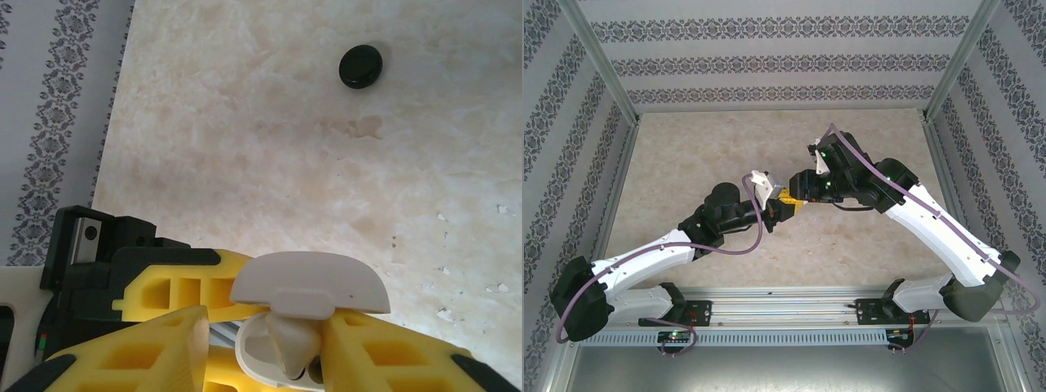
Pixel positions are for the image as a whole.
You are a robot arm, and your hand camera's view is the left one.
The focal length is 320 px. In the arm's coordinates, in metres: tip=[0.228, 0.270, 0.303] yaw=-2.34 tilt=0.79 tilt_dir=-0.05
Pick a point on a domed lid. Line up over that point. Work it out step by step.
Domed lid: at (310, 286)
Where the gripper would land: (263, 320)
Gap right in the image ≈ 0.016 m
Gap up in the image ≈ 0.012 m
Image right, in the arm's axes = (cos(yaw), sin(yaw)) = (cos(-2.34), sin(-2.34)) = (-0.696, -0.718)
Image up, in the arm's axes = (-sin(yaw), cos(yaw)) = (0.718, -0.696)
Move = gap right × image right + gap up × image up = 0.016 × (-0.696, -0.718) + 0.012 × (0.718, -0.696) = (-0.003, -0.020) m
New position = tip + move = (0.228, 0.270) + (-0.003, -0.020) = (0.225, 0.250) m
Length of the move = √((-0.003)² + (-0.020)²) = 0.02022 m
Lined up before moving (within 0.02 m)? 0.02022 ≥ 0.02, so no
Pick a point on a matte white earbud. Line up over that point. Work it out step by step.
Matte white earbud: at (289, 344)
Where the gripper would land: (263, 320)
Gap right in the image ≈ 0.010 m
Gap up in the image ≈ -0.004 m
Image right, in the arm's axes = (cos(yaw), sin(yaw)) = (cos(-2.34), sin(-2.34)) = (-0.696, -0.718)
Image up, in the arm's axes = (-sin(yaw), cos(yaw)) = (0.718, -0.696)
Move = gap right × image right + gap up × image up = 0.010 × (-0.696, -0.718) + (-0.004) × (0.718, -0.696) = (-0.010, -0.004) m
New position = tip + move = (0.228, 0.270) + (-0.010, -0.004) = (0.218, 0.266) m
Length of the move = √((-0.010)² + (-0.004)²) = 0.011 m
Lined up before moving (within 0.02 m)? 0.011 < 0.02, so yes
